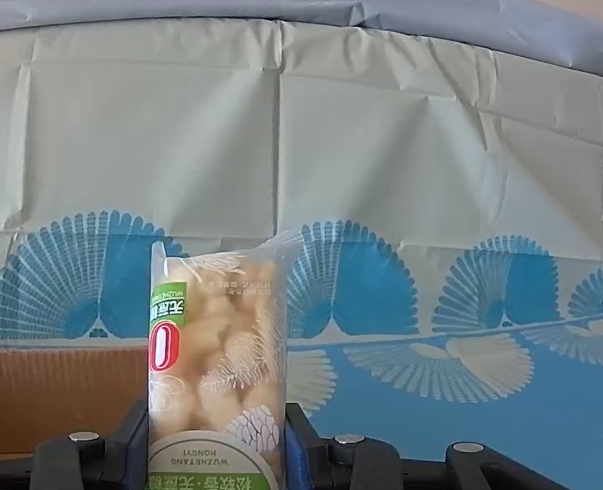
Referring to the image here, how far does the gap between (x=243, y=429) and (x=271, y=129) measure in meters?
0.60

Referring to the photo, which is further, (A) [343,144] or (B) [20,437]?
(A) [343,144]

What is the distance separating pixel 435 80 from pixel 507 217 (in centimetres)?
23.5

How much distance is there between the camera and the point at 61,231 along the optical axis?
0.59 meters

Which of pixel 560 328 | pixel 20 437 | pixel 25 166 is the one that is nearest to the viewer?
pixel 20 437

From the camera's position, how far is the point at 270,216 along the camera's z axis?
0.69 meters

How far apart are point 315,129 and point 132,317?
33.6 cm

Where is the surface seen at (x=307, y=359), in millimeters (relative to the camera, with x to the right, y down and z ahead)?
(10, 143, 666)

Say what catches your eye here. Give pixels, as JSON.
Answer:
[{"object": "clear-and-green puffed-snack pack", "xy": [217, 382]}]

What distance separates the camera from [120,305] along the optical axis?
0.62 meters

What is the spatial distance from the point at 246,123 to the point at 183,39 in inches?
5.43

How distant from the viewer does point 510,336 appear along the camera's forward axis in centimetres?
76.7

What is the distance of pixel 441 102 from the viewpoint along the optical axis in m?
0.76

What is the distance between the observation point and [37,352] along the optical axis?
1.244 ft

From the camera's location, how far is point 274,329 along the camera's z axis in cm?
13.3

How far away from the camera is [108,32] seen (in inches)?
24.47

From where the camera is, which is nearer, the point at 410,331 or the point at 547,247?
the point at 410,331

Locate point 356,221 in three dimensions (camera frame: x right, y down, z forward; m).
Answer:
(0.074, -0.032, 0.723)
